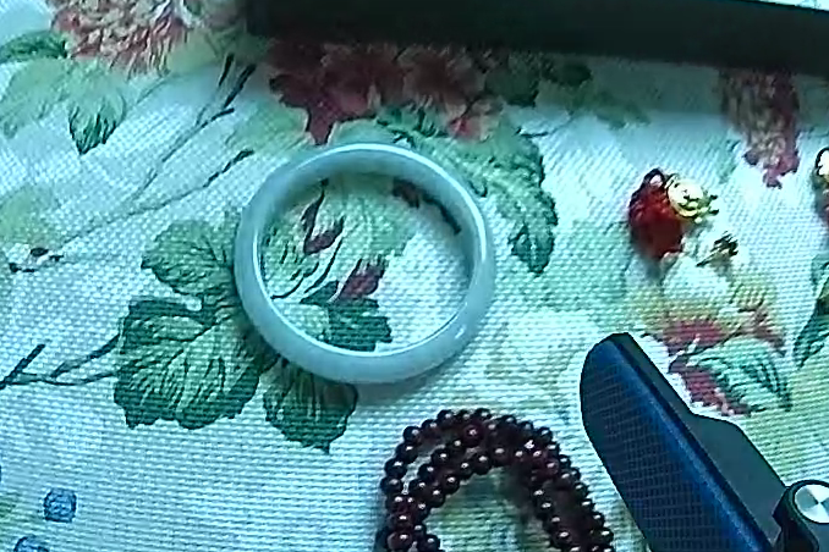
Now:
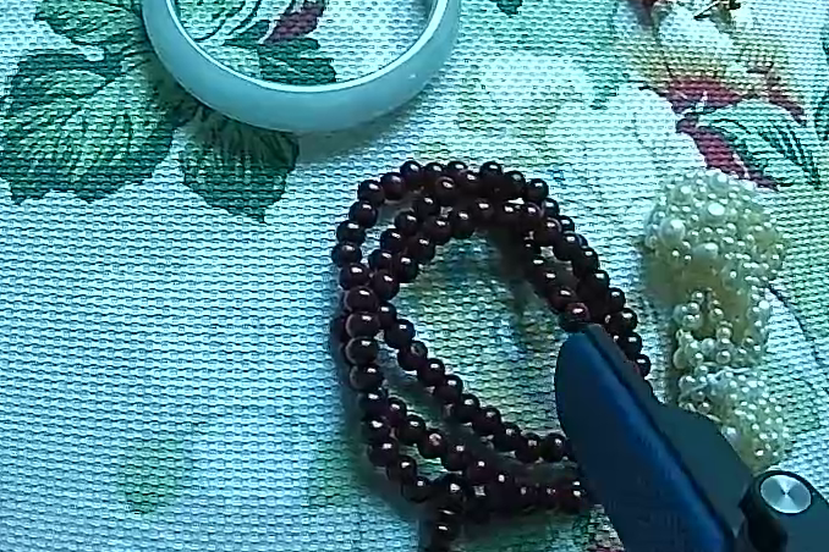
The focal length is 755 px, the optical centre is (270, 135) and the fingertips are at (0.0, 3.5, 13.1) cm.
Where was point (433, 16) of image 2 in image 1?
[472, 283]
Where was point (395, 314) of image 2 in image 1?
[426, 530]
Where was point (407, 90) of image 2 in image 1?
[448, 350]
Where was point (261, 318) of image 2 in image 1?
[323, 526]
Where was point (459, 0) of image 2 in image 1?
[495, 266]
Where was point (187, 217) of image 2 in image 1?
[269, 447]
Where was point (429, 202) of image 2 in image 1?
[458, 444]
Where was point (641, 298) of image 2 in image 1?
[619, 518]
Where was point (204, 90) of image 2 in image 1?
[284, 346]
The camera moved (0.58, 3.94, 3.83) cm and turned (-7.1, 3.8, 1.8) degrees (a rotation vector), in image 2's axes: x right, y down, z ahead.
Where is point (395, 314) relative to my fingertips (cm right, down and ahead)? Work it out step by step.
In image 1: (426, 530)
Lens distortion: too large to triangulate
Estimated depth ~ 13.1 cm
Right of the camera = (x - centre x) * depth / focal length = (395 - 270) * 13.1 / 755 = 2.2 cm
Down from the camera = (y - centre y) * depth / focal length = (314 - 135) * 13.1 / 755 = 3.1 cm
From the fingertips = (right, down, depth) - fingertips = (2.2, 3.1, 13.1) - (0.0, 3.5, 13.1) = (2.2, -0.4, 0.0) cm
If I closed now, would that point be between the fingertips? maybe
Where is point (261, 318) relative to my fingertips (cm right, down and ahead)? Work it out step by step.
In image 1: (323, 526)
Lens distortion: too large to triangulate
Estimated depth ~ 13.7 cm
Right of the camera = (x - centre x) * depth / focal length = (261 - 270) * 13.7 / 755 = -0.2 cm
Down from the camera = (y - centre y) * depth / focal length = (318 - 135) * 13.7 / 755 = 3.3 cm
From the fingertips = (right, down, depth) - fingertips = (-0.2, 3.3, 13.7) - (0.0, 3.5, 13.1) = (-0.2, -0.2, 0.6) cm
If I closed now, would that point be between the fingertips? maybe
